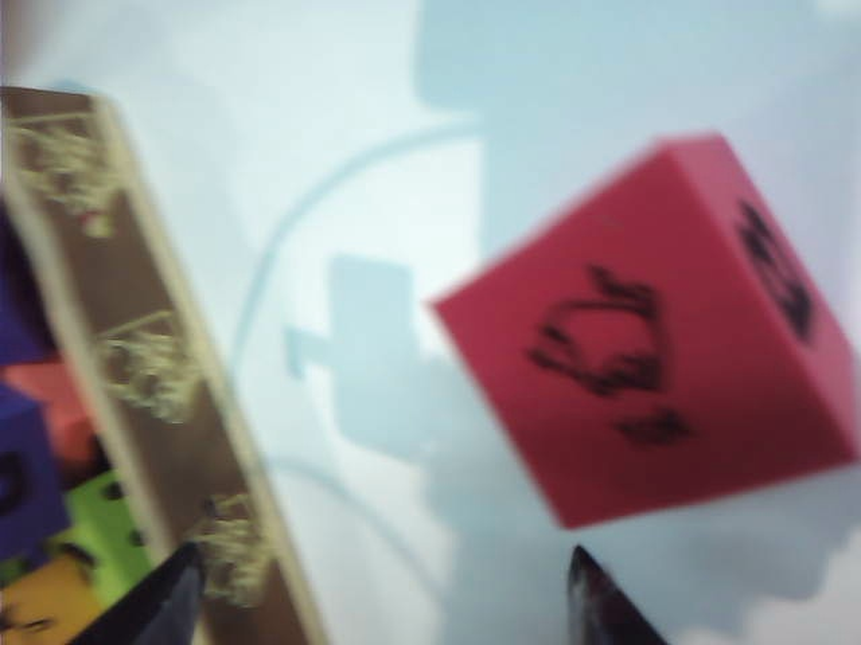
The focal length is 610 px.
move to the red block at pixel 659,364 in tool frame: Right 4.2 cm; up 2.9 cm; forward 1.3 cm.
the brown-rimmed box at pixel 136,378 distance along gripper axis: 11.1 cm.
lateral correction for the brown-rimmed box at pixel 136,378: Left.
